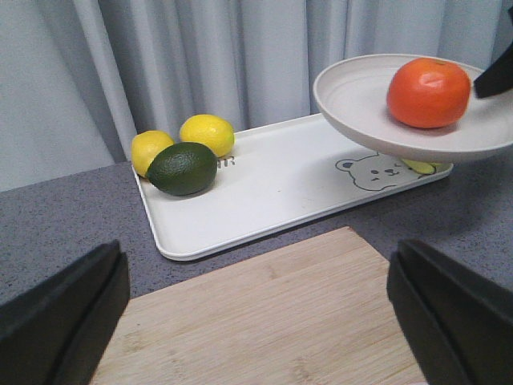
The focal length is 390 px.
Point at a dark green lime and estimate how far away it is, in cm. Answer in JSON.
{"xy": [182, 170], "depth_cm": 45.9}
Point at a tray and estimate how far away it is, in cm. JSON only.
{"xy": [291, 172], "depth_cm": 52.6}
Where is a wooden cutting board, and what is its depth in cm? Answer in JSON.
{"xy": [300, 313], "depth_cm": 30.4}
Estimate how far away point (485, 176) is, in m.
0.48
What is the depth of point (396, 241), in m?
0.39
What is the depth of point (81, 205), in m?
0.50
